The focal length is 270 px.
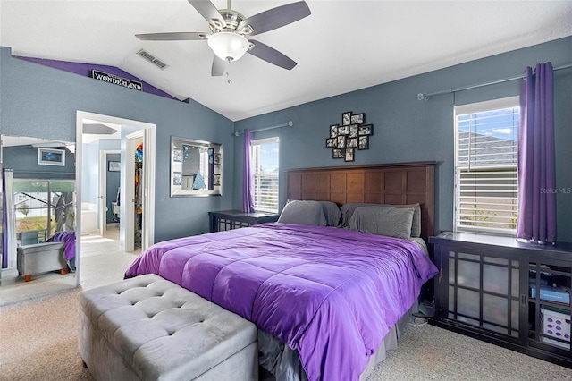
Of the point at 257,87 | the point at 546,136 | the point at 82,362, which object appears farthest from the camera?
the point at 257,87

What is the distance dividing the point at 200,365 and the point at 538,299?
8.28 ft

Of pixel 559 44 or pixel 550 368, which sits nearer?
pixel 550 368

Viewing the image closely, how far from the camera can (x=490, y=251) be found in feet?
7.44

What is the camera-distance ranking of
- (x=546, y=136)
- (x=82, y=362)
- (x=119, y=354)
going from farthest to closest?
(x=546, y=136) → (x=82, y=362) → (x=119, y=354)

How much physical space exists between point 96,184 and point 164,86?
14.9 ft

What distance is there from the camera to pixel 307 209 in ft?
12.0

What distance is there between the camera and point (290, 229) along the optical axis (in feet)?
10.8

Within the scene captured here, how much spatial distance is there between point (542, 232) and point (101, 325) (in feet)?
11.1

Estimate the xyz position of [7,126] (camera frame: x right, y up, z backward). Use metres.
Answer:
(-3.06, 0.70, -2.93)

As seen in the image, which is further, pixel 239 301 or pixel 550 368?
pixel 550 368

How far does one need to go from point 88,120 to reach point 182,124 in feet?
4.42

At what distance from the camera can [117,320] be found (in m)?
1.47

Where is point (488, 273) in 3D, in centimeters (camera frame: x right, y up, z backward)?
(175, -72, -231)

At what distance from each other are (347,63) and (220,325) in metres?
3.01

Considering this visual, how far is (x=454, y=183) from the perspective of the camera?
293 cm

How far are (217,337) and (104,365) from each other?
2.46 feet

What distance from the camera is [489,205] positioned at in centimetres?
278

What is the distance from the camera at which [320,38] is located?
2.77m

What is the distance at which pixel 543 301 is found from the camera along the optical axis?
81.4 inches

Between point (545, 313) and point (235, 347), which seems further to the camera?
point (545, 313)

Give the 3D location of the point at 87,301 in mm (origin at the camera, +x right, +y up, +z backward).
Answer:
(-1297, -726, -1737)

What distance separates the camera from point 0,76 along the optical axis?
9.35 ft
